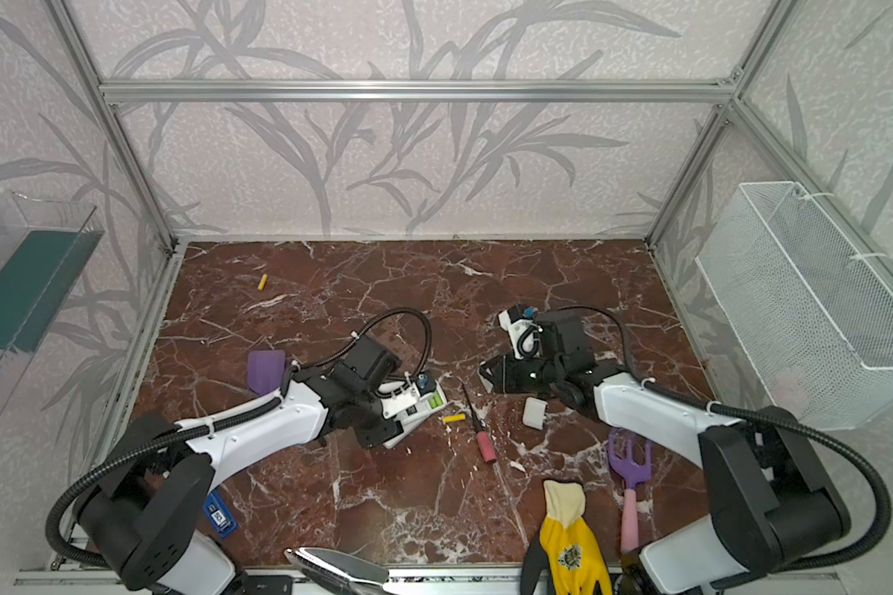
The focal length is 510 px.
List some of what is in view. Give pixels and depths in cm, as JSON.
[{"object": "white wire mesh basket", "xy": [824, 337], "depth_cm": 65.2}, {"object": "metal garden trowel", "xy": [368, 584], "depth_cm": 78.3}, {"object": "green mat on shelf", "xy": [32, 289], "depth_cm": 66.4}]
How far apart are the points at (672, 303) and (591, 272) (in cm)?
18.4
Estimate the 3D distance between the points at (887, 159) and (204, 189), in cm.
121.0
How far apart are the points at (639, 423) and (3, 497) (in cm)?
89.9
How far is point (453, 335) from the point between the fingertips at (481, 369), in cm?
15.7
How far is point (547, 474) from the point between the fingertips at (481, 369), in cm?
20.9
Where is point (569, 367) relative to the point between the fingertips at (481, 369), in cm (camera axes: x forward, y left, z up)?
-19.3, -9.2, 3.6
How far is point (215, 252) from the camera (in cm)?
123.4
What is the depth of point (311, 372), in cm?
66.1
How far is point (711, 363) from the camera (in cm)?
108.2
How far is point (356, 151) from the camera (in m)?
1.106
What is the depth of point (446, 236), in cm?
128.4
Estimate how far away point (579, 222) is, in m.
1.269
